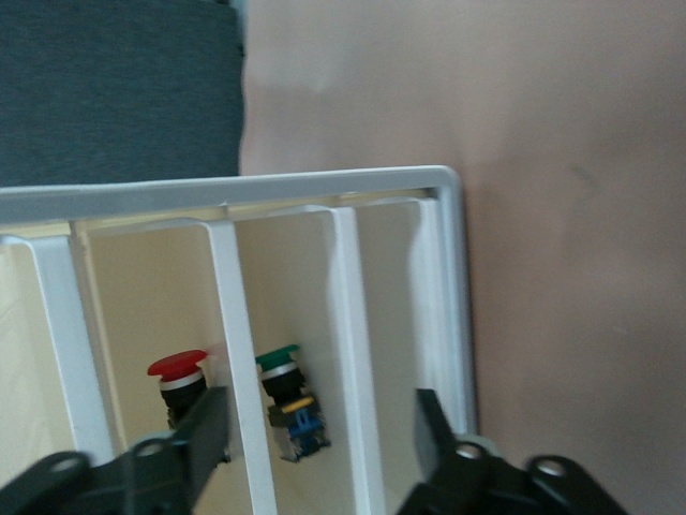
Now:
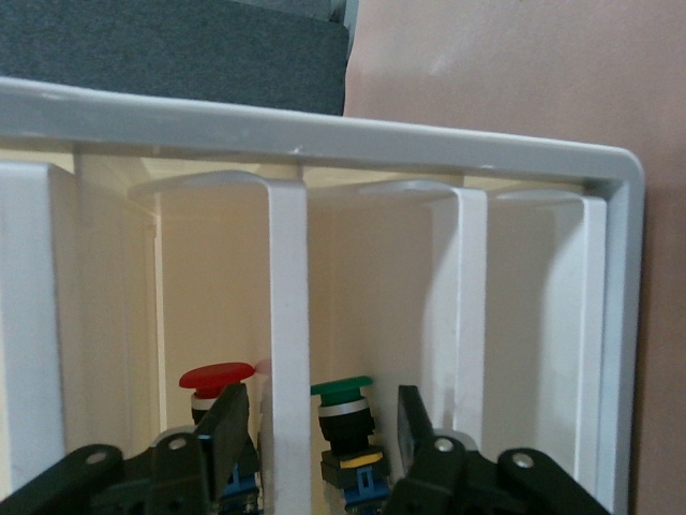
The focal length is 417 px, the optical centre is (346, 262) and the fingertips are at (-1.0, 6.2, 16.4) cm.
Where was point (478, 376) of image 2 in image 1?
[365, 344]
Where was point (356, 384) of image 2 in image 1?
[286, 351]
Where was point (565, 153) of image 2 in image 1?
[402, 175]
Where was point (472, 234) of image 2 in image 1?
[348, 237]
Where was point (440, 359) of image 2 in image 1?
[340, 332]
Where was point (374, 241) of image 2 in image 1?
[286, 243]
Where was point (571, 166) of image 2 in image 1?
[407, 183]
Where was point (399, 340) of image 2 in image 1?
[312, 315]
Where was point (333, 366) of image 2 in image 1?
[266, 340]
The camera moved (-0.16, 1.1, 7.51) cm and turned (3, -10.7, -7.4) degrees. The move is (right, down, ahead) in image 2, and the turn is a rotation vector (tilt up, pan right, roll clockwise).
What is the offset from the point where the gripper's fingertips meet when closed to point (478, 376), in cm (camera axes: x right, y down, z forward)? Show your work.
Match in image 1: (365, 344)
Lens distortion: small
Corrected for the turn = (365, 344) rotated by (-3, 10.7, 7.4) degrees = (432, 376)
Parallax in x = 432 - 478 = -46 px
Pixels from centre = 432 - 346 = 86 px
Depth = (focal length * move right - pixels from centre * move ahead) / parallax = (417 * (-0.16) - 86 * 7.51) / (-46) = (-66.72 - 645.86) / (-46) = -712.58 / (-46) = 15.5 cm
Right of the camera = (x - centre x) * depth / focal length = (478 - 346) * 15.5 / 417 = 4.9 cm
Down from the camera = (y - centre y) * depth / focal length = (376 - 262) * 15.5 / 417 = 4.2 cm
Offset = (right, down, depth) - fingertips = (4.9, 4.2, 15.5) - (-1.0, 6.2, 16.4) = (5.9, -2.0, -0.9) cm
Is that point where the fingertips would close? no
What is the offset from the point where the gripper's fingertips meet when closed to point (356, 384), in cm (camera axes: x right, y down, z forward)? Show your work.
Match in image 1: (286, 351)
Lens distortion: small
Corrected for the turn = (286, 351) rotated by (-3, 10.7, 7.4) degrees = (351, 369)
Parallax in y = 369 - 384 = -15 px
Pixels from centre = 369 - 262 = 107 px
Depth = (focal length * move down - pixels from centre * move ahead) / parallax = (417 * 1.1 - 107 * 7.51) / (-15) = (458.7 - 803.57) / (-15) = -344.87 / (-15) = 23.0 cm
Right of the camera = (x - centre x) * depth / focal length = (356 - 346) * 23.0 / 417 = 0.6 cm
Down from the camera = (y - centre y) * depth / focal length = (384 - 262) * 23.0 / 417 = 6.7 cm
Offset = (right, down, depth) - fingertips = (0.6, 6.7, 23.0) - (-1.0, 6.2, 16.4) = (1.6, 0.5, 6.6) cm
Is that point where the fingertips would close? no
